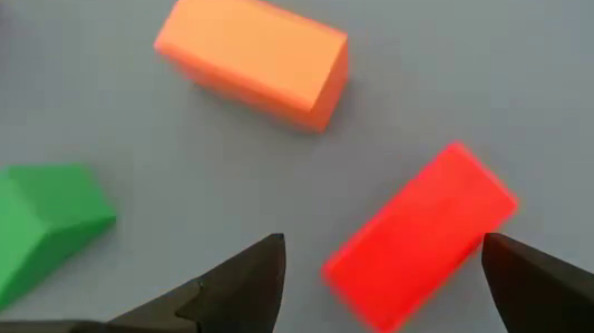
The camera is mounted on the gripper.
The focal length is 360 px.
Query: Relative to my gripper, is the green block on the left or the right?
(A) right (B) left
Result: (B) left
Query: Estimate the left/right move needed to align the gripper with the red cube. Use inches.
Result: right 0.2 in
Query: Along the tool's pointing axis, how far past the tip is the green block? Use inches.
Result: 0.7 in
